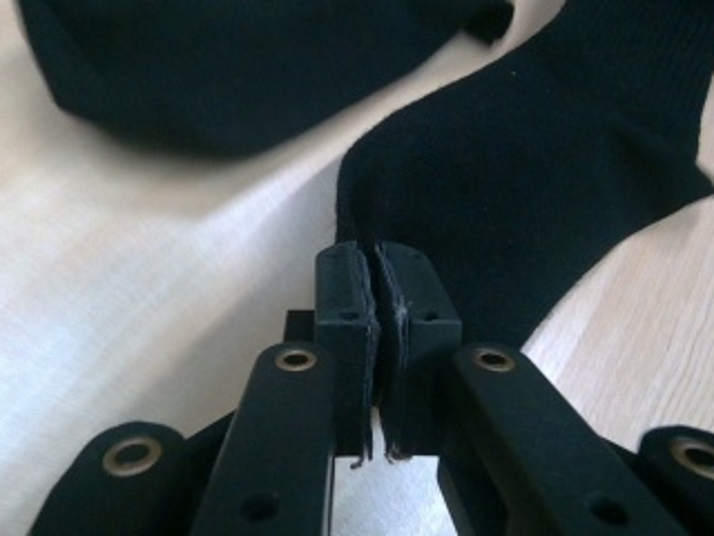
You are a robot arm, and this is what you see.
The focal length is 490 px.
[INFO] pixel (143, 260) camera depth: 13.3 centimetres
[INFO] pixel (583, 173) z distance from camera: 18.7 centimetres
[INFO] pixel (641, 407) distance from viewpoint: 15.6 centimetres
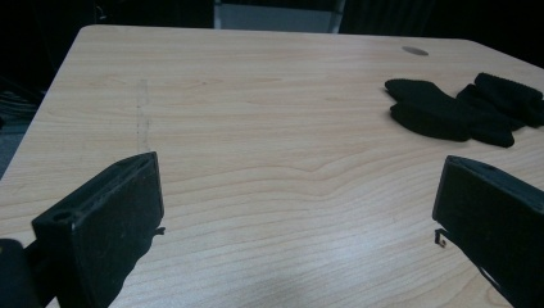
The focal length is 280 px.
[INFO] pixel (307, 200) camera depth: 19.2 centimetres
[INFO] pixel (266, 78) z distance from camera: 34.1 centimetres
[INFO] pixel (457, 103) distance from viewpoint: 32.3 centimetres
